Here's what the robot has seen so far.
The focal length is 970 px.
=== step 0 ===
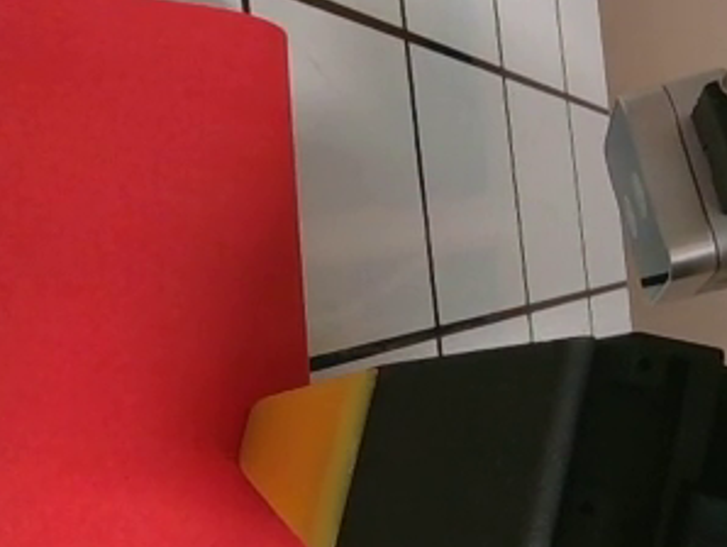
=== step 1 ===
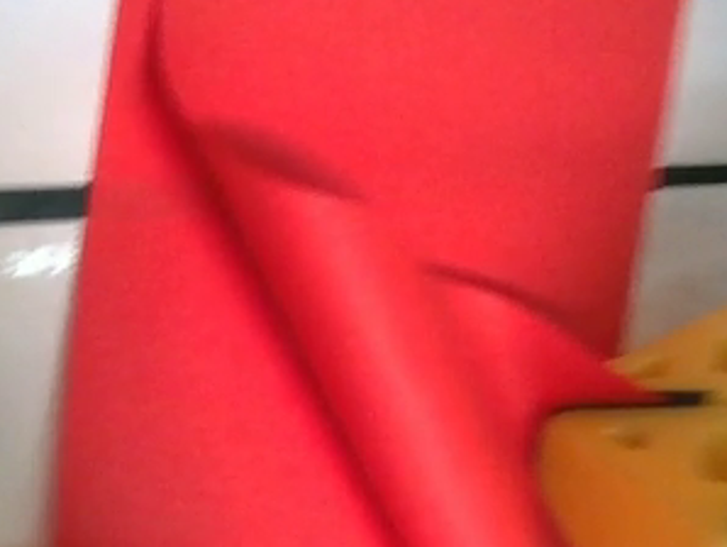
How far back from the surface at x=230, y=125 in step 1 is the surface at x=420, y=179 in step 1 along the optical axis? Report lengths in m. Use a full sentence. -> With the surface at x=230, y=125 in step 1 set to zero depth, the surface at x=420, y=179 in step 1 sits at 0.020 metres.
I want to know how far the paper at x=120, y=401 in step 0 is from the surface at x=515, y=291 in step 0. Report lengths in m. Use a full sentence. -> The distance separating the paper at x=120, y=401 in step 0 and the surface at x=515, y=291 in step 0 is roughly 0.248 metres.
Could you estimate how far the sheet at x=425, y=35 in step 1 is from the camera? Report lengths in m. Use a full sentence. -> Seen from the camera, the sheet at x=425, y=35 in step 1 lies at a depth of 0.139 metres.
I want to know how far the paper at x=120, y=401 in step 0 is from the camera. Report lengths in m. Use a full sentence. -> From the lens, the paper at x=120, y=401 in step 0 is about 0.184 metres away.
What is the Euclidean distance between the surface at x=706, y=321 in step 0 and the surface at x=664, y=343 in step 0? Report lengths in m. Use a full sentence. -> Taking depth into account, the surface at x=706, y=321 in step 0 and the surface at x=664, y=343 in step 0 are 0.493 metres apart.
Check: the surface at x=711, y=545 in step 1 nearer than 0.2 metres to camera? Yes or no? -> yes
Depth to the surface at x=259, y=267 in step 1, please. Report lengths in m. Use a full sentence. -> The distance from the camera to the surface at x=259, y=267 in step 1 is 0.118 metres.
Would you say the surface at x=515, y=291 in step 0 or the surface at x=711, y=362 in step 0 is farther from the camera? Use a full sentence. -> As for the surface at x=515, y=291 in step 0 and the surface at x=711, y=362 in step 0, the farther away is the surface at x=515, y=291 in step 0.
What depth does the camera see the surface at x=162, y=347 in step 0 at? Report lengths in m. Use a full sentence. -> The surface at x=162, y=347 in step 0 sits 0.197 metres from the camera.
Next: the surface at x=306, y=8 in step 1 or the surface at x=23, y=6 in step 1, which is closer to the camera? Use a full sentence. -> Measured from the camera, the closer of the surface at x=306, y=8 in step 1 and the surface at x=23, y=6 in step 1 is the surface at x=23, y=6 in step 1.
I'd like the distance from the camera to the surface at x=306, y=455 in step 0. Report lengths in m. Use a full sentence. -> From where the picture was taken, the surface at x=306, y=455 in step 0 is about 0.180 metres away.
